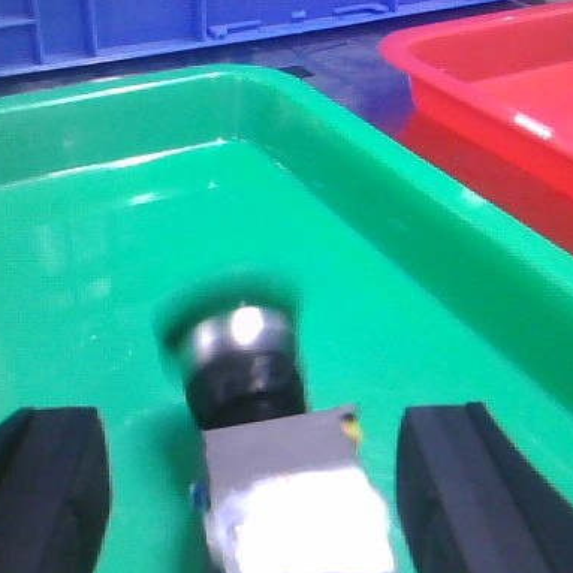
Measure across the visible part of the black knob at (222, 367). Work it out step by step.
Physical span ~ 3.0 cm
Endpoints: (182, 374), (296, 355)
Span in pixels = sqrt((296 - 182)**2 + (374 - 355)**2) = 116 px
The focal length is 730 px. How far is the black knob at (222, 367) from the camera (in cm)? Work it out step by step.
Distance from the camera = focal length * physical span / span in pixels = 730 * 3.0 / 116 = 18.9 cm
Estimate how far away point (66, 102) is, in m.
0.304
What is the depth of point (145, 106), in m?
0.320
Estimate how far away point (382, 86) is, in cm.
40.4
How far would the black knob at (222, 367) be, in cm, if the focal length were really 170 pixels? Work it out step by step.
Distance from the camera = focal length * physical span / span in pixels = 170 * 3.0 / 116 = 4.4 cm
